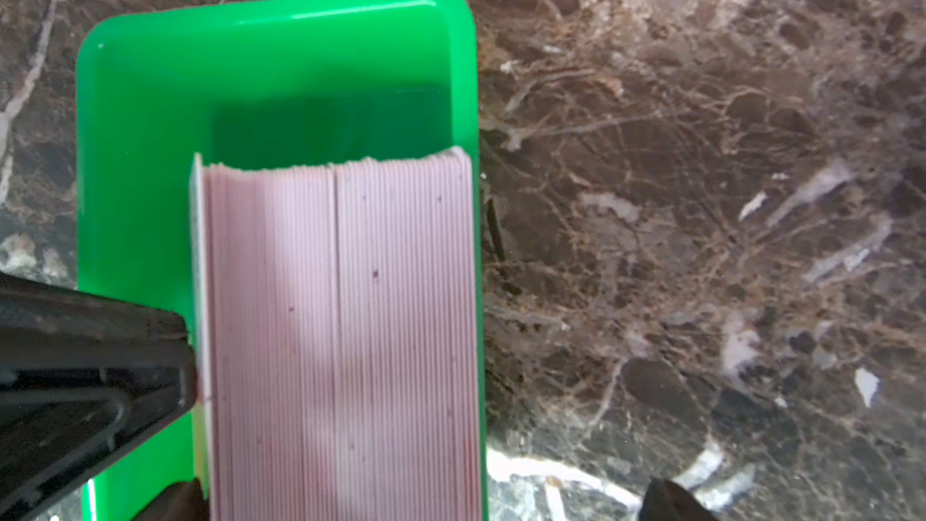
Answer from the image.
Input: How much should the hand move in the plane perpendicular to the gripper's axis to point right at the green tray seen at (x=313, y=80) (cm)? Round it.
Output: left: 3, then up: 6
Input: In the direction the fingers point, how far is the green tray seen at (x=313, y=80) ahead of the jaws (cm)? Round it.
Output: 8
